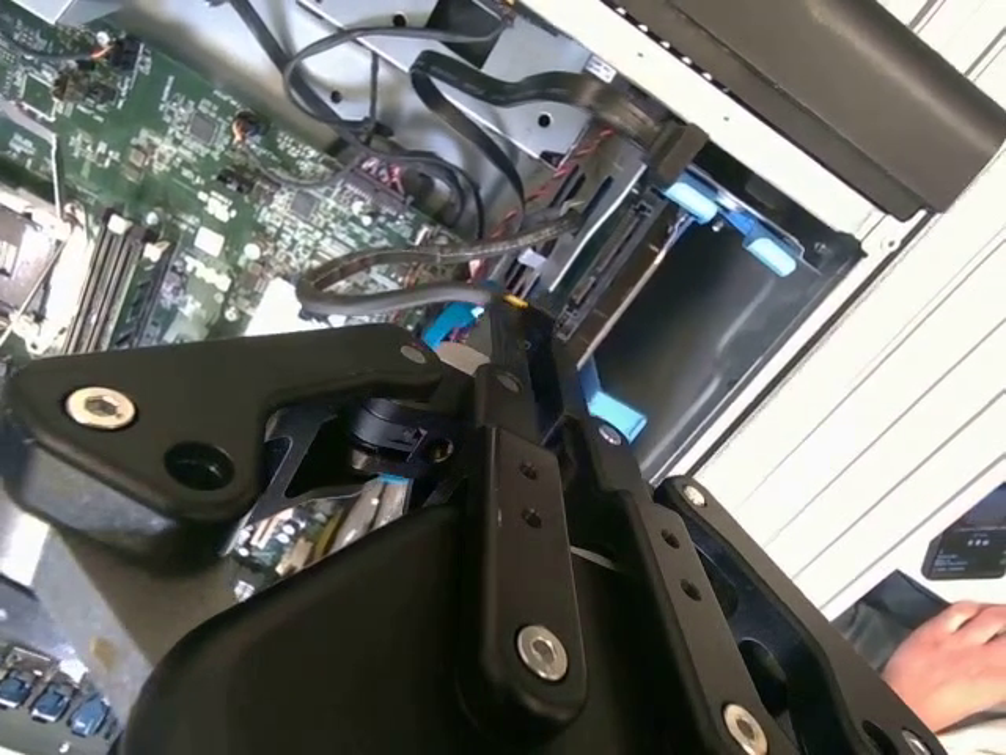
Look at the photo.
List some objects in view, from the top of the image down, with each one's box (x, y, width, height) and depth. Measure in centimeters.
green motherboard: [0, 0, 445, 351], 32.7 cm
black electronic device: [0, 299, 943, 456], 7.4 cm
black electronic device: [923, 484, 83, 96], 56.3 cm

